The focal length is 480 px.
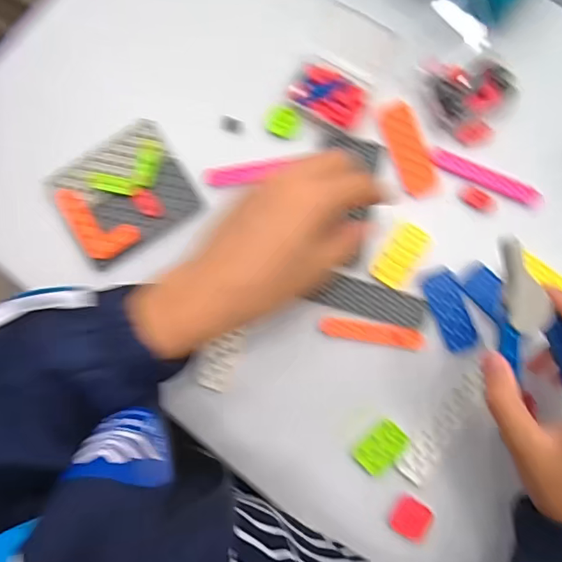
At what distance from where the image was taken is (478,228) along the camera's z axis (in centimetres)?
36.7

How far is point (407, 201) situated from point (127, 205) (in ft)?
0.717

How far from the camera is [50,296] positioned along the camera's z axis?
27.0cm

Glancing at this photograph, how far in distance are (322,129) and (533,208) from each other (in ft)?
0.566

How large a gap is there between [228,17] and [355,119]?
15.5 cm

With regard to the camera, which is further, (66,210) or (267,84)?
(267,84)

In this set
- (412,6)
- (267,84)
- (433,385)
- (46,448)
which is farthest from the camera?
(267,84)

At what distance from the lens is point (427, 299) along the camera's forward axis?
362 millimetres

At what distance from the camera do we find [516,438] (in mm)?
285

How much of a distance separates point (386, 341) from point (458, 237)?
0.096m

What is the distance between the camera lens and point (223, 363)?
36.5 centimetres

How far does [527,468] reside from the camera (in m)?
0.285

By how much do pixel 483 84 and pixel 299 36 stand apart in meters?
0.162

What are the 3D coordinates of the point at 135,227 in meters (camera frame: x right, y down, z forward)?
(-0.114, -0.042, 0.378)

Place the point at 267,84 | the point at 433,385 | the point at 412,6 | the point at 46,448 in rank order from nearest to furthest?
the point at 46,448
the point at 433,385
the point at 412,6
the point at 267,84

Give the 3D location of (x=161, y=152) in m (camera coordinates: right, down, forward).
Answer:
(-0.094, -0.101, 0.380)

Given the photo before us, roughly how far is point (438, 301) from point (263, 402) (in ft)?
0.500

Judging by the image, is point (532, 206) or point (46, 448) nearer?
point (46, 448)

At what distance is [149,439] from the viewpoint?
249mm

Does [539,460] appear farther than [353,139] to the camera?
No

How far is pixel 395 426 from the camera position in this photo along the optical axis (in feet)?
1.153

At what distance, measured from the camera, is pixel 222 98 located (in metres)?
0.452

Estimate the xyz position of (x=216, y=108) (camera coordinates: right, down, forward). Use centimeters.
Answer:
(-6.1, -16.3, 45.6)
